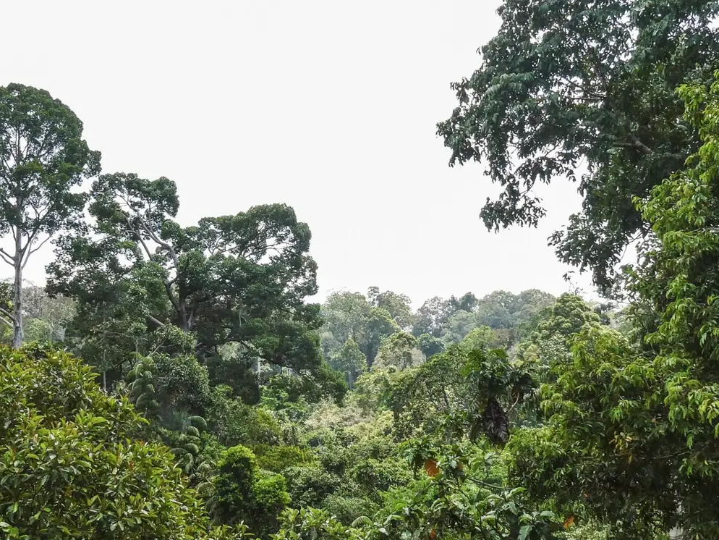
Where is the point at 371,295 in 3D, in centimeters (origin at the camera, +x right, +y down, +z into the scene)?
(96, 282, 6947)

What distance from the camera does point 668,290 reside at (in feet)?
15.4

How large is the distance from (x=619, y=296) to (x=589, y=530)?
301cm

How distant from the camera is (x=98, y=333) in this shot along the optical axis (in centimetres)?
1861

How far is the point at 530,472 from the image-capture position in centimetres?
444

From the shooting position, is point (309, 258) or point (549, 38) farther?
point (309, 258)

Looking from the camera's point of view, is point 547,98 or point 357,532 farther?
point 547,98

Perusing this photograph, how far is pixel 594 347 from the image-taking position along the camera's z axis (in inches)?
178

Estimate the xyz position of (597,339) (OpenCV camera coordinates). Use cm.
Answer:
(149, 46, 446)

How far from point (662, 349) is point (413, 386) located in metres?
10.1

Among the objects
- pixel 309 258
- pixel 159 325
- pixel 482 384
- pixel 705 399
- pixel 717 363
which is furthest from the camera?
pixel 309 258

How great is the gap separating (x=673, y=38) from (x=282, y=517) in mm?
9825

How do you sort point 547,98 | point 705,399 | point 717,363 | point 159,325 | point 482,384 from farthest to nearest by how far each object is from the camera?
1. point 159,325
2. point 547,98
3. point 482,384
4. point 717,363
5. point 705,399

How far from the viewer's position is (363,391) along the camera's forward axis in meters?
27.2

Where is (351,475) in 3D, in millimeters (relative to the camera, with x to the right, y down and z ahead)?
(-195, 4333, 13990)

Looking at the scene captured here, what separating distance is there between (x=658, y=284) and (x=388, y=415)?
1529cm

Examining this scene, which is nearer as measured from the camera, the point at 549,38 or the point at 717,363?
the point at 717,363

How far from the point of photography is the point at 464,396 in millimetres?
13189

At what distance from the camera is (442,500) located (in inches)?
163

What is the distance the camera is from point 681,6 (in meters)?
11.0

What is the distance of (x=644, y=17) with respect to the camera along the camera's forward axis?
447 inches

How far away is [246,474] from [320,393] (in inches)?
429

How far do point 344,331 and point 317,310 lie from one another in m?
36.5
